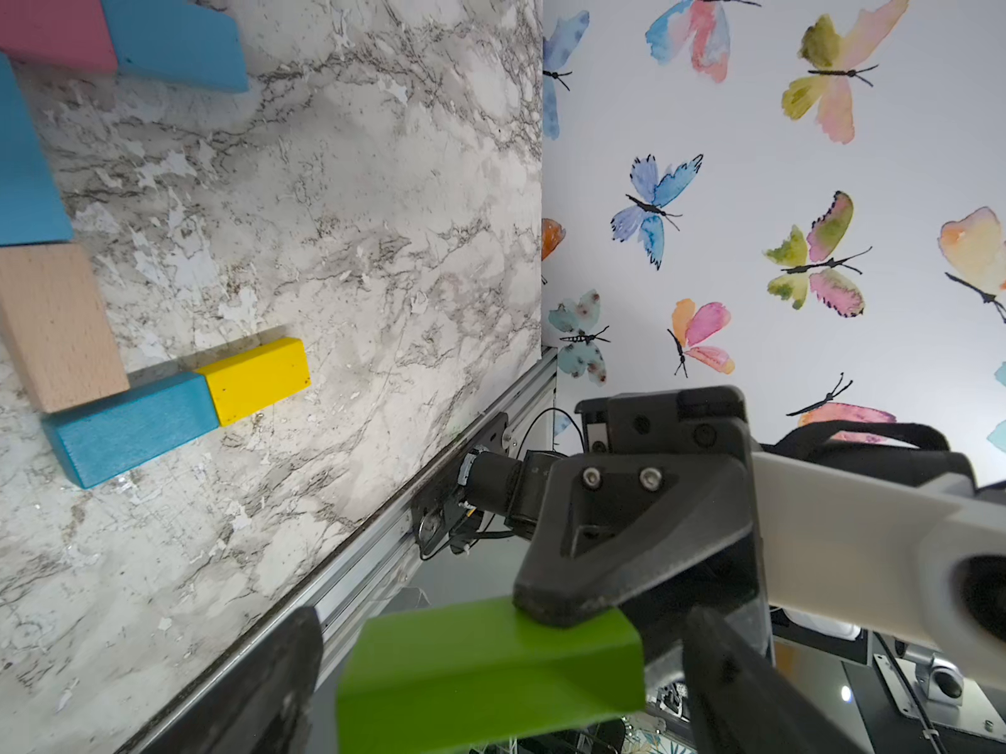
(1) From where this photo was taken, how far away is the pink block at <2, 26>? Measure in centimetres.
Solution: about 14.6 cm
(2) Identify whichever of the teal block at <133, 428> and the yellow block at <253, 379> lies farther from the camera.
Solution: the yellow block
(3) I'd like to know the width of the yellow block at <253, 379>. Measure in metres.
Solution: about 0.033 m
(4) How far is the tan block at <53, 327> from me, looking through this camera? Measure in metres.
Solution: about 0.168 m
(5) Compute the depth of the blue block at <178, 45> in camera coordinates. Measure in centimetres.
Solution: about 19.1 cm
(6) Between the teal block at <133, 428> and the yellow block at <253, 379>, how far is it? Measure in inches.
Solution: about 2.4 in
